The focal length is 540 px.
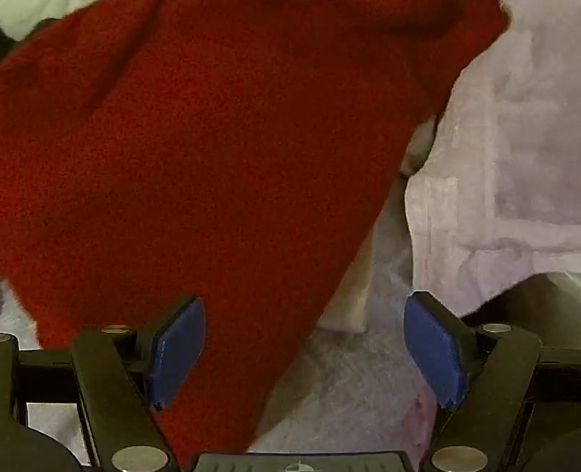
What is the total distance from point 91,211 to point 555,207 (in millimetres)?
326

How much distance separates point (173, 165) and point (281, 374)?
16.0cm

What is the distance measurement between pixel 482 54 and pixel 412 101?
0.076m

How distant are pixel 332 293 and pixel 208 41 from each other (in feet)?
0.692

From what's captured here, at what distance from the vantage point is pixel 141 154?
36.4 centimetres

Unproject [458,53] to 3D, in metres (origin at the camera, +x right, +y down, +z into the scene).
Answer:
(0.131, -0.140, 0.393)

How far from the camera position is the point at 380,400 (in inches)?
15.04

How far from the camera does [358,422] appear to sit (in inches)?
14.84

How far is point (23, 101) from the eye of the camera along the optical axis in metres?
0.373

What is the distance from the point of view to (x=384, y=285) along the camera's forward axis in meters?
0.407

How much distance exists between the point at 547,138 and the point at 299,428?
276mm

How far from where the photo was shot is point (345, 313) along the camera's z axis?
1.326ft

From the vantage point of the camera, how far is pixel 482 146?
1.239ft

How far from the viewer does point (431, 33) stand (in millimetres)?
385

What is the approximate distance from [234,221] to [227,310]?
0.060 m

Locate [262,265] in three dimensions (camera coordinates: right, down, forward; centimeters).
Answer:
(-1.9, 2.0, 36.2)

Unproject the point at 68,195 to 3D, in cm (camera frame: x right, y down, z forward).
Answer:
(-15.5, -2.5, 35.9)

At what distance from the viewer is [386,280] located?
408 millimetres
